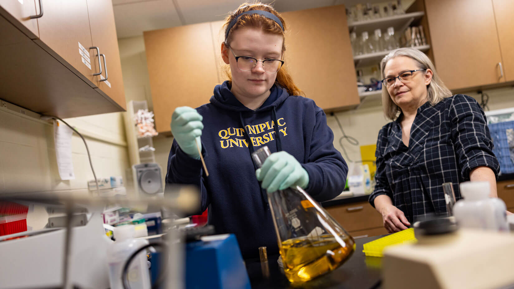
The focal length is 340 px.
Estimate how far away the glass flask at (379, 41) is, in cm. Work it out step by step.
Edge pixels: (376, 29), (380, 51)
True span: about 20.0 cm
Span in pixels = sqrt((380 - 376)^2 + (51 - 29)^2) = 22 px
Distance = focal length * true span / span in pixels = 340 * 20.0 / 22 = 309.1 cm
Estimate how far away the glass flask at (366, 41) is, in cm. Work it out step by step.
Edge pixels: (363, 31), (368, 53)
True span: about 19.6 cm
Span in pixels = sqrt((368 - 363)^2 + (53 - 31)^2) = 23 px
Distance = focal length * true span / span in pixels = 340 * 19.6 / 23 = 289.7 cm
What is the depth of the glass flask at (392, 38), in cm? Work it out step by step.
Edge pixels: (388, 27), (393, 49)
True span: about 19.6 cm
Span in pixels = sqrt((393 - 388)^2 + (49 - 27)^2) = 23 px
Distance = focal length * true span / span in pixels = 340 * 19.6 / 23 = 289.7 cm
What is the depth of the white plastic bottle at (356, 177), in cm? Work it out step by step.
Edge pixels: (355, 162), (357, 195)
True span: about 25.0 cm
Span in pixels = sqrt((357 - 355)^2 + (195 - 162)^2) = 33 px
Distance = focal length * true span / span in pixels = 340 * 25.0 / 33 = 257.6 cm
